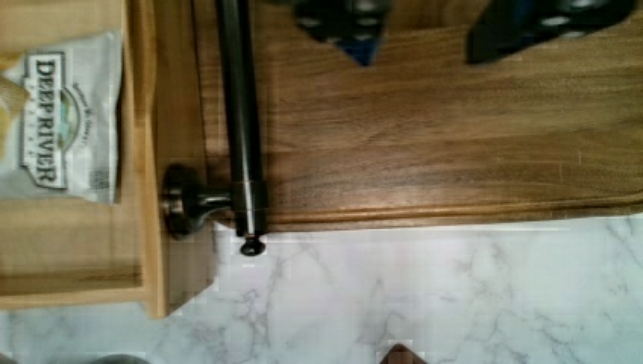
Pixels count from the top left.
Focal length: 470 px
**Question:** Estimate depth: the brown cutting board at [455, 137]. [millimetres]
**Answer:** 358 millimetres

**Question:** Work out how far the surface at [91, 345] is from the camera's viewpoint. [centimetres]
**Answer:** 39.5 centimetres

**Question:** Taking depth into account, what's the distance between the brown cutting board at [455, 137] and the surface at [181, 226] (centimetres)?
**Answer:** 20.9 centimetres

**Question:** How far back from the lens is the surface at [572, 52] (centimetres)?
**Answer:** 34.9 centimetres

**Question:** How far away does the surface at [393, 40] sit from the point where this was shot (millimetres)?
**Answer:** 363 millimetres

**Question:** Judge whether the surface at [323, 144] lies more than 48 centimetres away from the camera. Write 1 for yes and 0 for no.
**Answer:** 0

